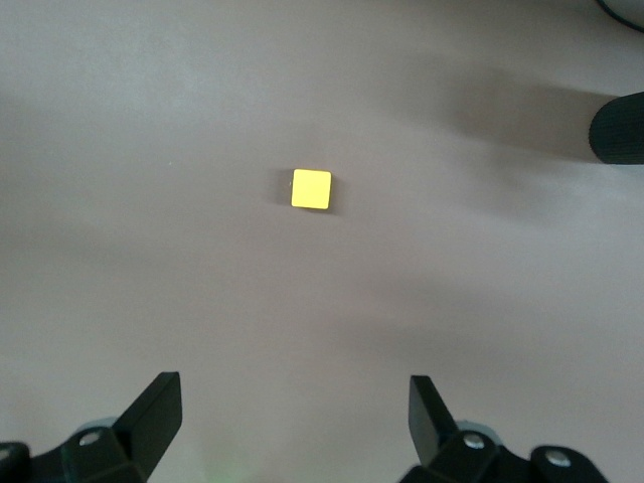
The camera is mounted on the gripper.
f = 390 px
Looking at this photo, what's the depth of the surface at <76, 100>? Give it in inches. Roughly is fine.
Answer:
21
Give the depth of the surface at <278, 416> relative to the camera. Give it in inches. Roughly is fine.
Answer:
25
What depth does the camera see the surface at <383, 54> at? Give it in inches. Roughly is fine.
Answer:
21
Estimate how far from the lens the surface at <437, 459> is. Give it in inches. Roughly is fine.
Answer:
4
